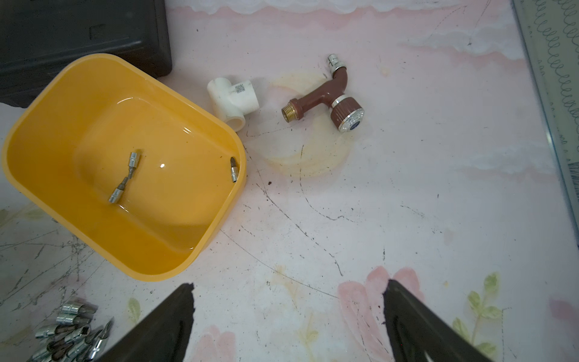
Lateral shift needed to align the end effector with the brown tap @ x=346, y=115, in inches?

That's 2.8 in right.

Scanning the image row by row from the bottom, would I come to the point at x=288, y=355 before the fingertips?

Yes.

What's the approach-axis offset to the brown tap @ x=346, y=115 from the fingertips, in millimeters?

Looks like 195 mm.

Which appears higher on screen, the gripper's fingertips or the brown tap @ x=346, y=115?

In the photo, the brown tap @ x=346, y=115 appears higher than the gripper's fingertips.

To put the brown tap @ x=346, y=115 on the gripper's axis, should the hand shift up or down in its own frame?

In gripper coordinates, pointing straight at the brown tap @ x=346, y=115 requires the gripper to move up.

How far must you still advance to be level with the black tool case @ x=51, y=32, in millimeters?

About 224 mm along the axis.

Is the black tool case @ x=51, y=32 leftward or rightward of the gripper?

Left.

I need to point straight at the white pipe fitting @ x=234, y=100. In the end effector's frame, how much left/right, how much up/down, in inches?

Move the gripper 2.7 in left and 2.1 in up.

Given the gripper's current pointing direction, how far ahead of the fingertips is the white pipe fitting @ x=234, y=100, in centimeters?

Approximately 20.7 cm.

